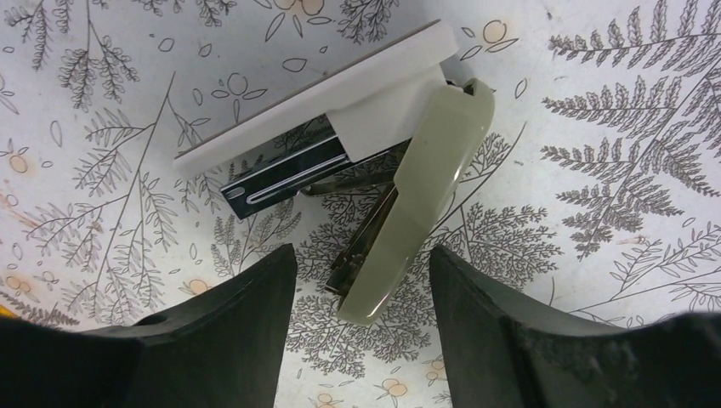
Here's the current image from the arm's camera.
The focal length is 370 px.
**Determine whether point 161,246 is positioned at a distance of less than 100 mm from the camera. (Y/N)**
N

**I want to know how far point 186,338 is from the camera. Tell me briefly.**
Measured from the camera, point 186,338 is 60 mm away.

**Looking at this photo, what's the depth of point 223,331? Tell me briefly.**
Looking through the camera, point 223,331 is about 75 mm away.

**Need to know if point 337,257 is further from the camera than point 254,318. (Y/N)**
Y

**Okay, point 171,208 versus point 486,314: which one's closer to the camera? Tell me briefly.**
Comparing how far point 171,208 and point 486,314 are from the camera, the nearer is point 486,314.

**Work out how far point 161,246 is from point 254,318. Tell me briefly.**
As the crow flies, point 161,246 to point 254,318 is 111 mm.

**Not the pixel distance, the real one: how far is point 223,331 from point 337,257? Tell me briefly.**
The real-world distance between point 223,331 and point 337,257 is approximately 87 mm.

